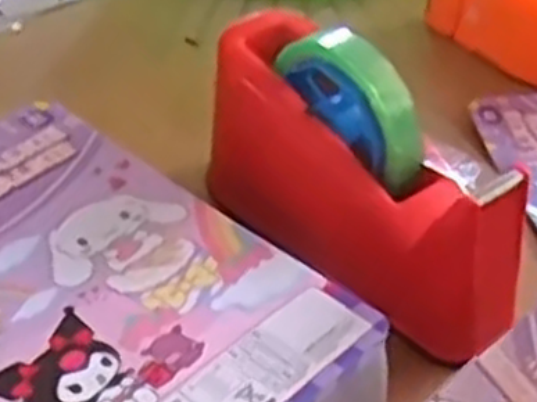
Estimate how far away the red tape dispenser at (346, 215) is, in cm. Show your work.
Endpoints: (214, 79), (516, 300)
Actual size ≈ 19.3 cm
Size in the image = √((516 − 214)² + (300 − 79)²) = 374 px
Focal length ≈ 1000 px
Distance from the camera = focal length × actual size / size in the image = 1000 × 19.3 / 374 = 51.6 cm
